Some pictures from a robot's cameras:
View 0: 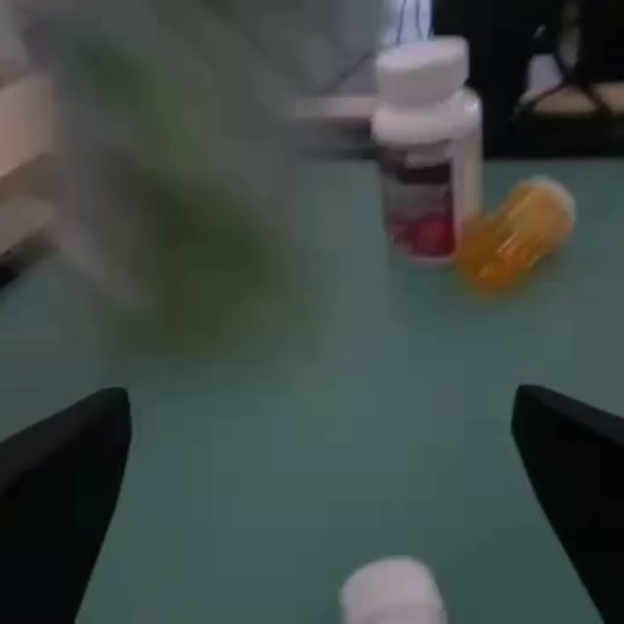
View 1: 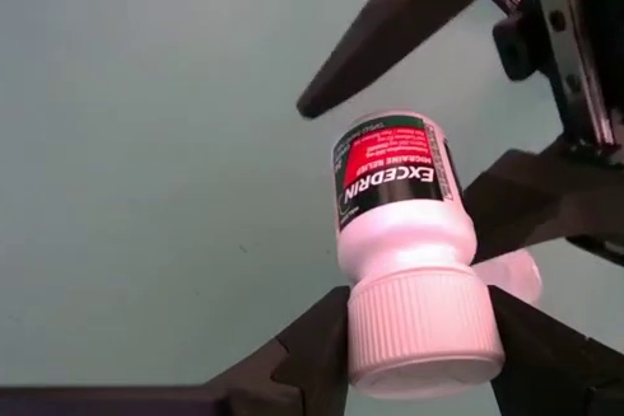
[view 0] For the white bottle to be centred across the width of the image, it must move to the left.
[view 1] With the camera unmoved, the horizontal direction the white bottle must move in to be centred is left.
